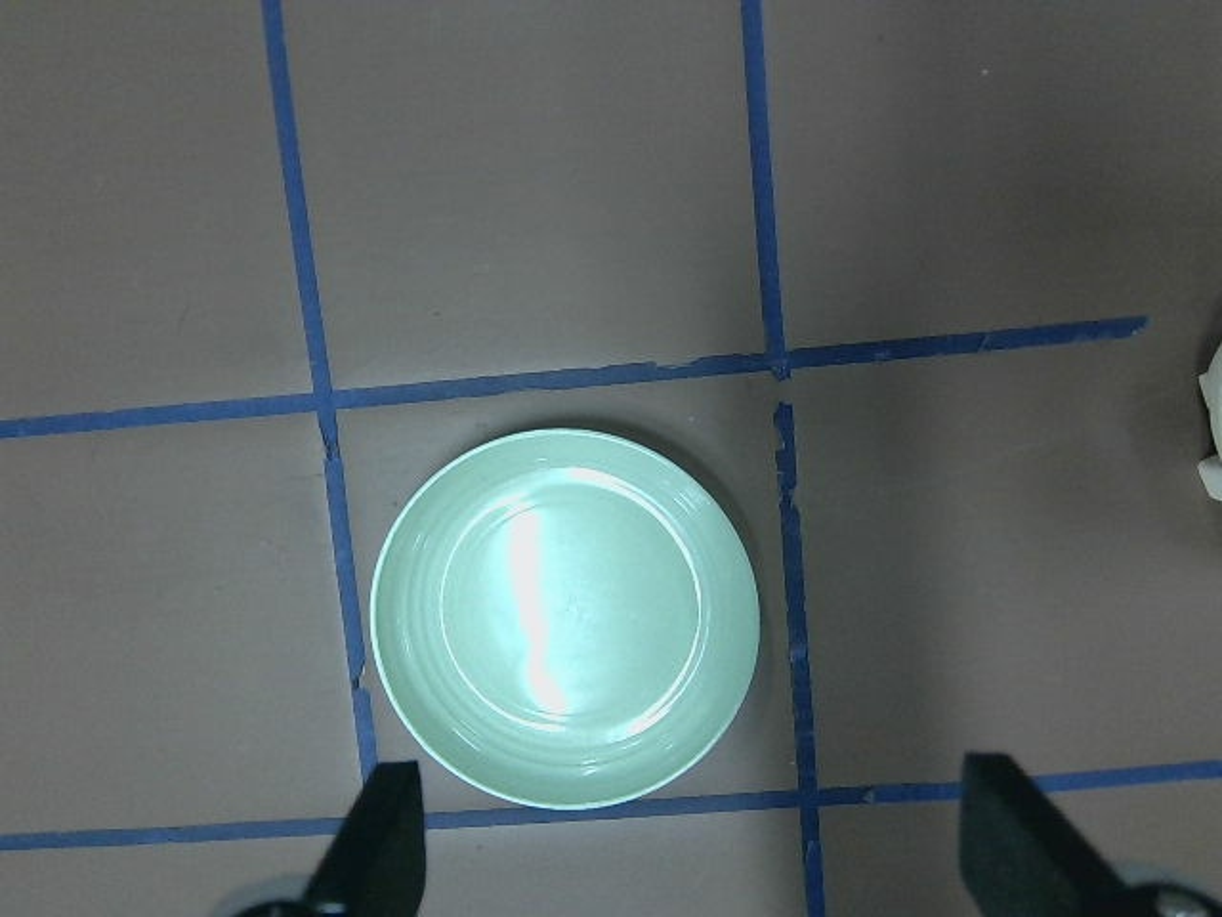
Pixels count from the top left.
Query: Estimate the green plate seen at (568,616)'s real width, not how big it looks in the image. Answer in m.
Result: 0.208
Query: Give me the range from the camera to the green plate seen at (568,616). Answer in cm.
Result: 48.3
